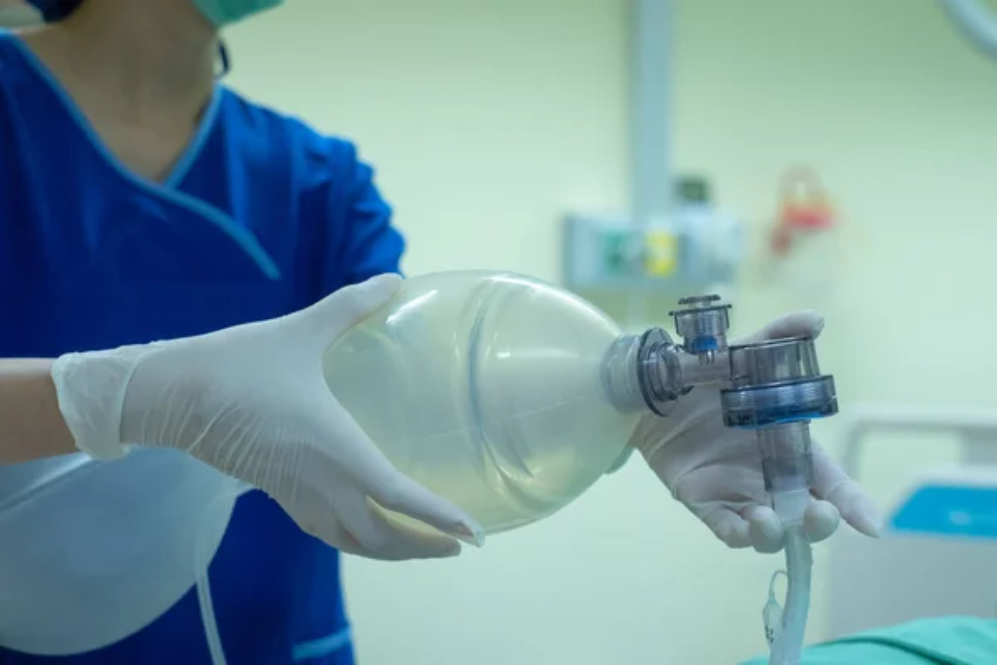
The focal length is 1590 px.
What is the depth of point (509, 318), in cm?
80.1
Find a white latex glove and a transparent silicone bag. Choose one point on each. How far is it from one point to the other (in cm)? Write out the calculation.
White latex glove: pixel (265, 424), depth ≈ 74.8 cm
Transparent silicone bag: pixel (487, 391), depth ≈ 77.4 cm
Offset across the image ≈ 10.5 cm
Depth offset = 77.4 − 74.8 = 2.6 cm
Total distance = √(offset across the image² + depth offset²) = √(10.5² + 2.6²) = 10.8 cm
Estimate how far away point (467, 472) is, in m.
0.786
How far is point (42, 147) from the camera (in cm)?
96.9
